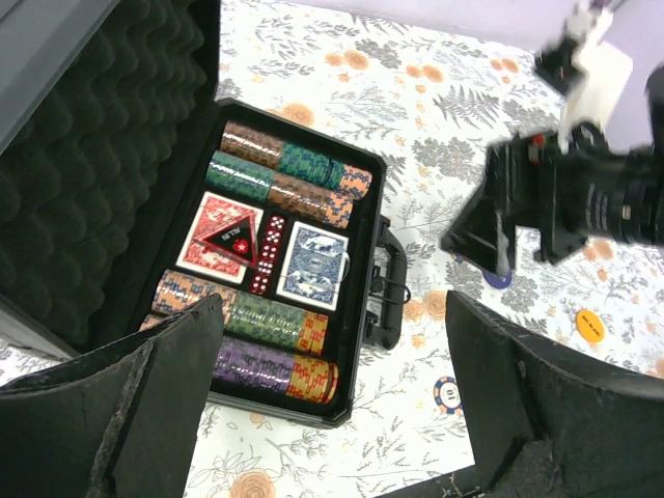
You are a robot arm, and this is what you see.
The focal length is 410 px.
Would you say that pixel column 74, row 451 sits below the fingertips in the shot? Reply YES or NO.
YES.
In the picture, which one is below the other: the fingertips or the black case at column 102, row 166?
The fingertips.
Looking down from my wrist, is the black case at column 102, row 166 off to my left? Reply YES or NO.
YES.
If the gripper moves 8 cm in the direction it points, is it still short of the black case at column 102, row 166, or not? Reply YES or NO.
YES.
